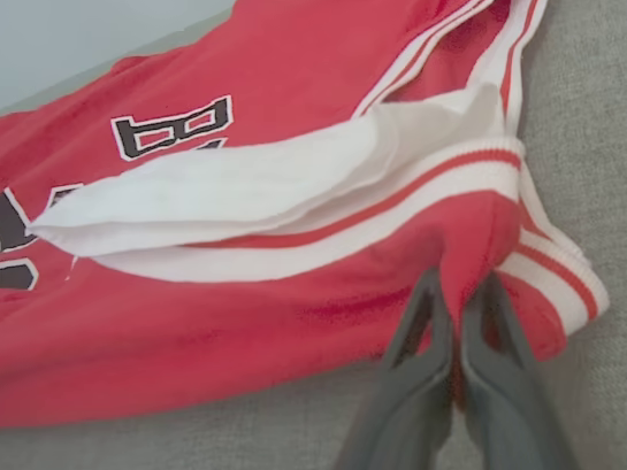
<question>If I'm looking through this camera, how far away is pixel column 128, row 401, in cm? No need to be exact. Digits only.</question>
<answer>18</answer>
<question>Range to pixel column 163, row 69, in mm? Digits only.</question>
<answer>354</answer>
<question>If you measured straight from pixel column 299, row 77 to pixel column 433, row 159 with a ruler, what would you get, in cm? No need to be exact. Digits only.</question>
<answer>14</answer>
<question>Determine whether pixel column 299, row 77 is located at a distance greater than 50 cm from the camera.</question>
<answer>No</answer>
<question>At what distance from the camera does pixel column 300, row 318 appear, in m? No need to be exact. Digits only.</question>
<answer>0.16</answer>
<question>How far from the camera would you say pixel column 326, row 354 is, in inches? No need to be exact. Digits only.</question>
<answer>6</answer>
